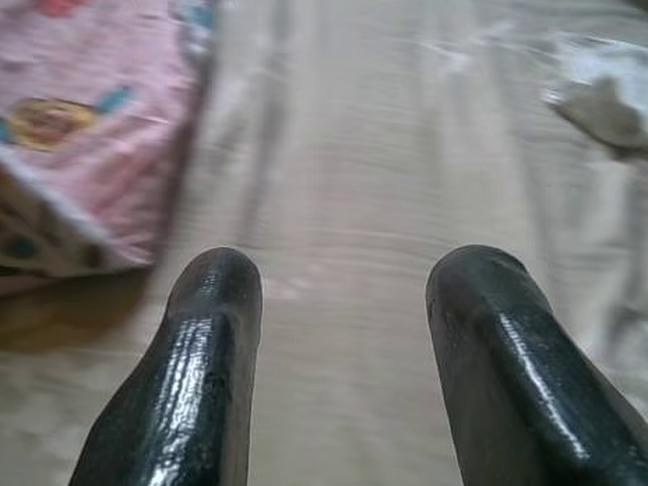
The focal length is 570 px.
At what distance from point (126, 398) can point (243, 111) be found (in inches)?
18.57

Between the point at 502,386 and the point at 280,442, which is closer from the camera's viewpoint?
the point at 502,386

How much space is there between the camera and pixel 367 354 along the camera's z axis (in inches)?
14.65

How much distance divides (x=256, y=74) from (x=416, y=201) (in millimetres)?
209

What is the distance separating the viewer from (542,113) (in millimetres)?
545

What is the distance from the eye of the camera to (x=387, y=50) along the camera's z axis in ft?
1.944

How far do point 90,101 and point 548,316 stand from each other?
502mm

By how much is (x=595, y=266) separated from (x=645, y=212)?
0.087m

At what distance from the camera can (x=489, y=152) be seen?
0.505 m

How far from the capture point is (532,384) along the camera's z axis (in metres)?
0.065

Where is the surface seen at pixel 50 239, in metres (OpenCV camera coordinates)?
(-0.176, -0.002, 0.356)

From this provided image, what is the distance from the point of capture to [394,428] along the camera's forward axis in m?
0.341

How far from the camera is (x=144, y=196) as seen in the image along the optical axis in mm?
402

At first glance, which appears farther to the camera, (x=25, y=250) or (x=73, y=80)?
(x=73, y=80)

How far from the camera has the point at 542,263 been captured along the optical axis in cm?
42.8

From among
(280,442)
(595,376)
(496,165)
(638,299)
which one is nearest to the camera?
(595,376)

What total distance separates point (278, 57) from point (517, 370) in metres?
0.546

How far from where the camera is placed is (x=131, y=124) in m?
0.442

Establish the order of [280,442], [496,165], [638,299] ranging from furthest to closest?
[496,165] → [638,299] → [280,442]

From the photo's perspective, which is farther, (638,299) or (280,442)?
(638,299)

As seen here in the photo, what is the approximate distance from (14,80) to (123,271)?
235mm

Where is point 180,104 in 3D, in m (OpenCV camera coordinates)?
(-0.117, -0.112, 0.457)

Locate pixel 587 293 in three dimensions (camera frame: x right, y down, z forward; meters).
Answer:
(0.189, 0.037, 0.413)
